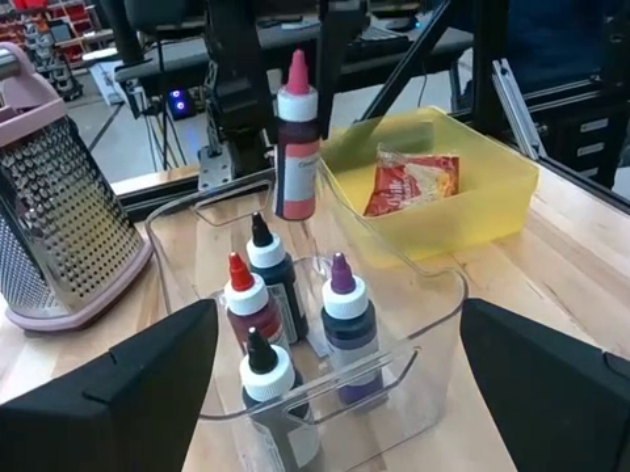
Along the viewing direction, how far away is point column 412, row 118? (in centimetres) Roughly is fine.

60 cm

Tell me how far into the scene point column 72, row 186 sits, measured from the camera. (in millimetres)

404 mm

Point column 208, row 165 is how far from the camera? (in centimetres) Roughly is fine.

65 cm

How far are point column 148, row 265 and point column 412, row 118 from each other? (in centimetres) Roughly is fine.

40 cm

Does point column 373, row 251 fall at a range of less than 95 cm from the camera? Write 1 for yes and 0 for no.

1

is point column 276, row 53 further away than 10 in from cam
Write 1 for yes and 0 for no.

1

